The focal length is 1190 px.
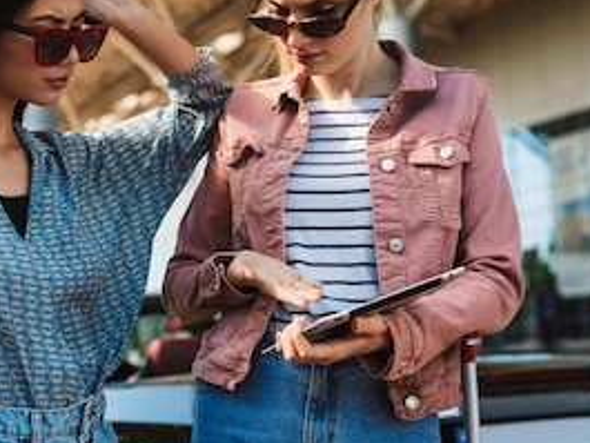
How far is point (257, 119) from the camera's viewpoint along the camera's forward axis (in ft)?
7.42

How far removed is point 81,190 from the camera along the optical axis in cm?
207

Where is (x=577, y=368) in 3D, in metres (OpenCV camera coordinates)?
(0.94, 0.50, 4.15)

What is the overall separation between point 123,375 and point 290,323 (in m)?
3.16

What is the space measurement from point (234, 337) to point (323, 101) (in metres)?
0.48

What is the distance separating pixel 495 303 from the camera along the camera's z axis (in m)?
2.04

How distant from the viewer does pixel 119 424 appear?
442 cm

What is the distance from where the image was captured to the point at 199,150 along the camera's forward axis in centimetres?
235

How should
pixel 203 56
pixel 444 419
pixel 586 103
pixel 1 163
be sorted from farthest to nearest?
pixel 586 103
pixel 444 419
pixel 203 56
pixel 1 163

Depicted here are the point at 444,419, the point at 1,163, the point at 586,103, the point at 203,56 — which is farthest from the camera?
the point at 586,103

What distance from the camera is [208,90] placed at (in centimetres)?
233

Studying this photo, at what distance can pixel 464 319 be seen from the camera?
2016 mm

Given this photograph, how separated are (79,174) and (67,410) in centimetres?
45

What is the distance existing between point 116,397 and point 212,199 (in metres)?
2.44

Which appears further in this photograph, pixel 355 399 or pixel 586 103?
pixel 586 103

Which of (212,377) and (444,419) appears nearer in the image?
(212,377)

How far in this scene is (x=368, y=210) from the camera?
2121 millimetres

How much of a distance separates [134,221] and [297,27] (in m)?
0.45

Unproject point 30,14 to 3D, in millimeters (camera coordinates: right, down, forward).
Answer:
(-449, -353, 1988)

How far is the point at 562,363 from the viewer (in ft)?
13.8

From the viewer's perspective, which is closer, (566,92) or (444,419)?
(444,419)

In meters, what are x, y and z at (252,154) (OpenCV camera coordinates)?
(-0.08, -0.12, 2.22)

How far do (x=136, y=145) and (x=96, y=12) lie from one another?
26 cm
